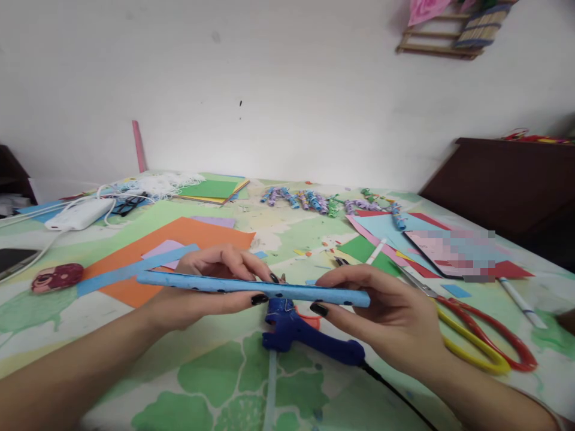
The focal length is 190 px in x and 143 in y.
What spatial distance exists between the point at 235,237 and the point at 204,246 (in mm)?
72

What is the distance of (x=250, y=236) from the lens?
40.9cm

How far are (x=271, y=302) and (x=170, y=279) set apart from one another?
157 millimetres

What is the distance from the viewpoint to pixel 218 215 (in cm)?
48.0

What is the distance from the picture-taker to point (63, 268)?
0.221 meters

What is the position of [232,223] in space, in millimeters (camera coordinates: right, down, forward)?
(-137, 28, 446)

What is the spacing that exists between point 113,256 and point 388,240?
0.577 metres

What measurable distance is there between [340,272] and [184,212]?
442 mm

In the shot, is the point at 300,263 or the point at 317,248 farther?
the point at 317,248

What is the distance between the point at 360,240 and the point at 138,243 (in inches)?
19.17

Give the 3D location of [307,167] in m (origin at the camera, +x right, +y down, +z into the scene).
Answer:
(0.078, -0.275, 0.849)

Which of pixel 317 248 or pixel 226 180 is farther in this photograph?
pixel 226 180

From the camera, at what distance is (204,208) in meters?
0.500

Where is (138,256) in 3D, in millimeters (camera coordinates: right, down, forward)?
(-270, 101, 296)

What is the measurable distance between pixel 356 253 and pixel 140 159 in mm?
967

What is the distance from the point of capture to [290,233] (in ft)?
1.485

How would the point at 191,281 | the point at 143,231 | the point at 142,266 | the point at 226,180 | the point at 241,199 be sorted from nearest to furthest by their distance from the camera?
the point at 191,281, the point at 142,266, the point at 143,231, the point at 241,199, the point at 226,180

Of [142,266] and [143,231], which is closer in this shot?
[142,266]

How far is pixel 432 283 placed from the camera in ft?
1.258

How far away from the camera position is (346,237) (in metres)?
0.479

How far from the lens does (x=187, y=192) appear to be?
1.875ft

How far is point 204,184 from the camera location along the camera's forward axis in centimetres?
65.4

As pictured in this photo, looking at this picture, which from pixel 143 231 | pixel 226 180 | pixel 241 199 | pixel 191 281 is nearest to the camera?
pixel 191 281
